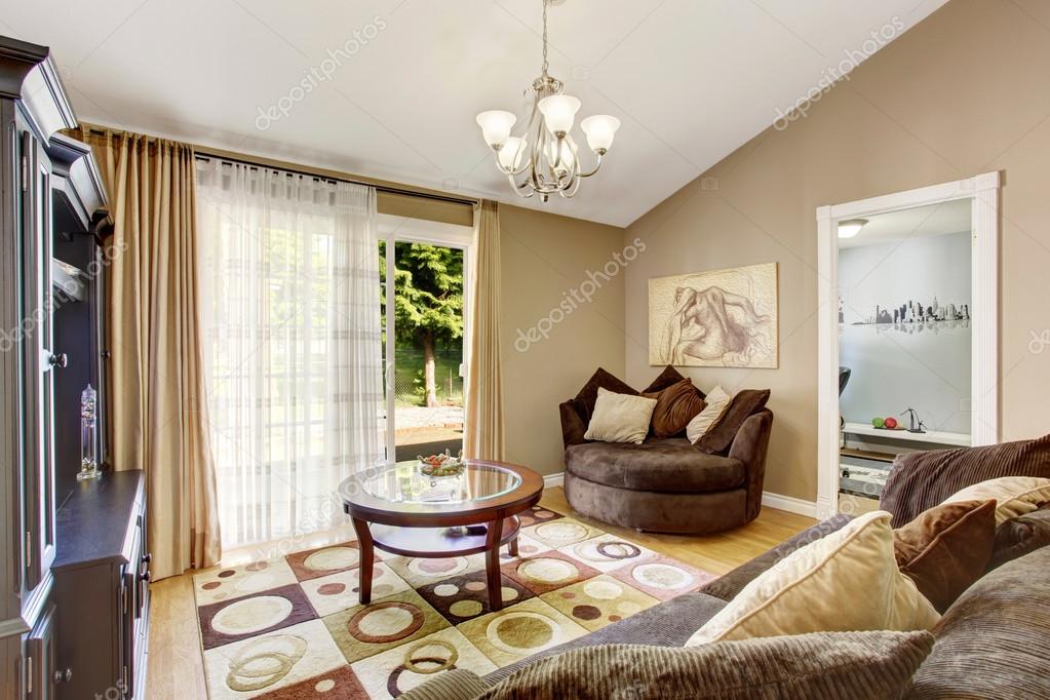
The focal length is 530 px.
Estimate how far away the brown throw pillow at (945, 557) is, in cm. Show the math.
Endpoints: (941, 504), (941, 613)
True size ≈ 23.6 cm
Apparent size = 613 − 504 = 109 px
Distance = focal length × true size / apparent size = 530 × 23.6 / 109 = 114.8 cm
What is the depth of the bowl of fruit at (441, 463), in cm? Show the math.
Endpoints: (419, 467), (465, 463)
True size ≈ 25.5 cm
Apparent size = √((465 − 419)² + (467 − 463)²) = 46 px
Distance = focal length × true size / apparent size = 530 × 25.5 / 46 = 293.8 cm
